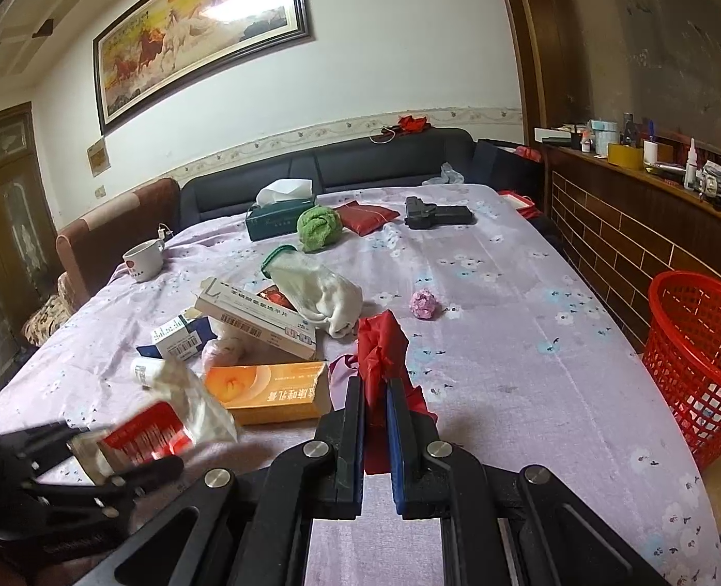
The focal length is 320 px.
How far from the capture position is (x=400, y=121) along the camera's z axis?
1562 millimetres

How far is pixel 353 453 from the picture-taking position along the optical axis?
0.077 m

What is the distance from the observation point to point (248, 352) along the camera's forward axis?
0.953 feet

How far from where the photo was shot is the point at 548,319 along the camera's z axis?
0.259 meters

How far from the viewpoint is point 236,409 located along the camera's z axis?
205 mm

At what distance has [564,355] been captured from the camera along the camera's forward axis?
0.219 meters

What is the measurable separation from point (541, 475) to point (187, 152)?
2382 millimetres

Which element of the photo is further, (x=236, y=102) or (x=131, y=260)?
(x=236, y=102)

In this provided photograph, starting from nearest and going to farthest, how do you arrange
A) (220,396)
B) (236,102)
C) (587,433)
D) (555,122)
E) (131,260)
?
1. (587,433)
2. (220,396)
3. (131,260)
4. (555,122)
5. (236,102)

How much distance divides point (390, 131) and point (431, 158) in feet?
0.926

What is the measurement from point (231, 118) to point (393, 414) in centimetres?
213.1

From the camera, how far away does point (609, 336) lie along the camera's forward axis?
22.0 cm

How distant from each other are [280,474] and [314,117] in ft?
6.324

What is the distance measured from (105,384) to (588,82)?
5.661 ft

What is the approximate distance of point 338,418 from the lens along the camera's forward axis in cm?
9.6

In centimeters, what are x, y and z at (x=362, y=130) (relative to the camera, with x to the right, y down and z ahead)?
(0.6, -93.4, 165.3)

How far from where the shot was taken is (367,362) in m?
0.140

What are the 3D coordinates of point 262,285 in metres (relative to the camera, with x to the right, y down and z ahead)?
(-0.133, -0.011, 0.418)

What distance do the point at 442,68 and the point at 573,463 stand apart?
1.881 meters

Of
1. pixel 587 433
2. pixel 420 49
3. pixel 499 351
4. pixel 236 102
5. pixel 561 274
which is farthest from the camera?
pixel 236 102

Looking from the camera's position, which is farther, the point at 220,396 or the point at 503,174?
the point at 503,174

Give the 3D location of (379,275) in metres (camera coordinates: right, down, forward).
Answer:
(0.024, -0.021, 0.392)

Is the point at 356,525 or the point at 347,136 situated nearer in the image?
the point at 356,525
